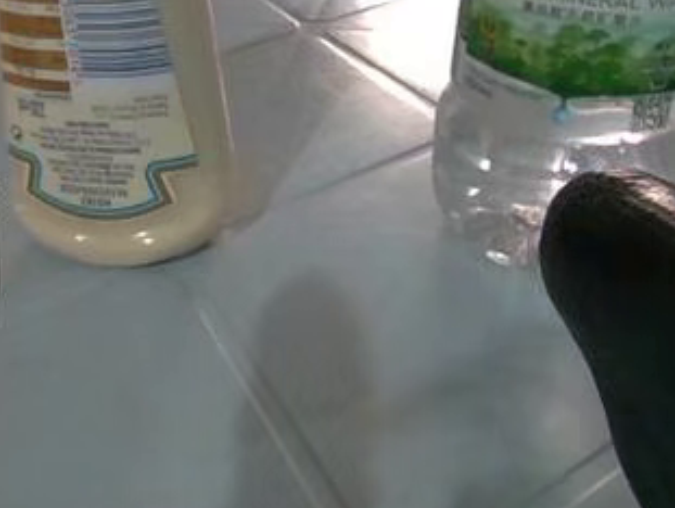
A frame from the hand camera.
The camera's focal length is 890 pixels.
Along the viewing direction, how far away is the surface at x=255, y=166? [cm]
Close to 28.3 cm.
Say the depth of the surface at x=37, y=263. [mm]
The depth is 239 mm.
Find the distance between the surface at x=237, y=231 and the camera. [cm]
Looks like 25.3 cm.
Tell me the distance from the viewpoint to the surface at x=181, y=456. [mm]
It's 186 mm away.
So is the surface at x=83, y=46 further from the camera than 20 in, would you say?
No.
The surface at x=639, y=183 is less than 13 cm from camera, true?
Yes.
